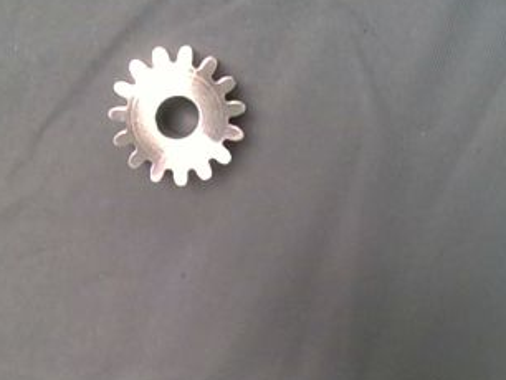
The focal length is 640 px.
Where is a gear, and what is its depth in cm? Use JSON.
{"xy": [166, 80], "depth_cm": 24.2}
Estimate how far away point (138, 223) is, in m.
0.27
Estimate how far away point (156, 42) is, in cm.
24.8
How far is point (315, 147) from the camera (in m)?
0.26
